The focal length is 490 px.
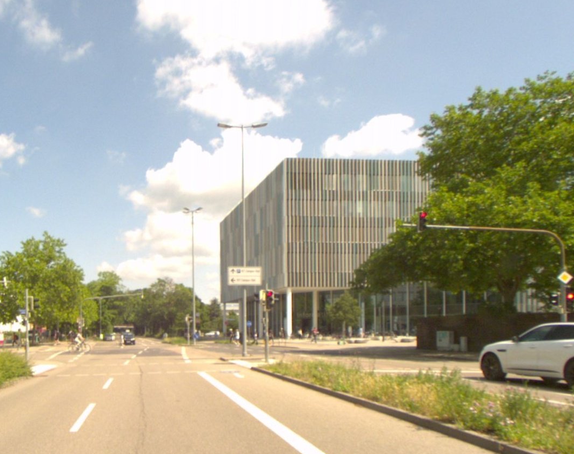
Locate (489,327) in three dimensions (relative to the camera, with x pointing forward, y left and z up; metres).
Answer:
(33.92, -11.70, -6.36)

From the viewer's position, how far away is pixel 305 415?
355 inches

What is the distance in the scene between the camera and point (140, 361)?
25.7 metres

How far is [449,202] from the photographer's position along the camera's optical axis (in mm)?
32821

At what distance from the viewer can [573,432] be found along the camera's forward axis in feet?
24.6

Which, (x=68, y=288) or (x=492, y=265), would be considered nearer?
(x=492, y=265)

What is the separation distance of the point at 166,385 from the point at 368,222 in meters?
72.8

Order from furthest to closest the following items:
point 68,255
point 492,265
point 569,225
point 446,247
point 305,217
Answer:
point 305,217 > point 68,255 > point 492,265 > point 446,247 > point 569,225

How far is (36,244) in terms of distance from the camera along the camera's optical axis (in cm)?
4876

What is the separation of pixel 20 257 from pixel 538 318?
4436 cm

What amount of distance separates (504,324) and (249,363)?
17.4m

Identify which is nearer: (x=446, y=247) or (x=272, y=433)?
(x=272, y=433)

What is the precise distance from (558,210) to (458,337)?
1174cm

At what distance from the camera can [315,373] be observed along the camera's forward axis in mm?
15405

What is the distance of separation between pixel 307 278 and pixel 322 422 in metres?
71.4

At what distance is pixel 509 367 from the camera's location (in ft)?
49.6

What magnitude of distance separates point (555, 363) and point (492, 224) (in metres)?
15.1

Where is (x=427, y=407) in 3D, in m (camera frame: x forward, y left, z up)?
(8.16, -2.09, -2.83)

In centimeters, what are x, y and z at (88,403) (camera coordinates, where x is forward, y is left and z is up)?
(1013, 451, -394)

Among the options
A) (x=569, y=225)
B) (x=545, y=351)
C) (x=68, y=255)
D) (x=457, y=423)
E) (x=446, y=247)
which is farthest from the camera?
(x=68, y=255)

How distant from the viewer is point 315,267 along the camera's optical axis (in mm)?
80400

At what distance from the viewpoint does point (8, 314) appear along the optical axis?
4485cm

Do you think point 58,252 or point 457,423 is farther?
point 58,252
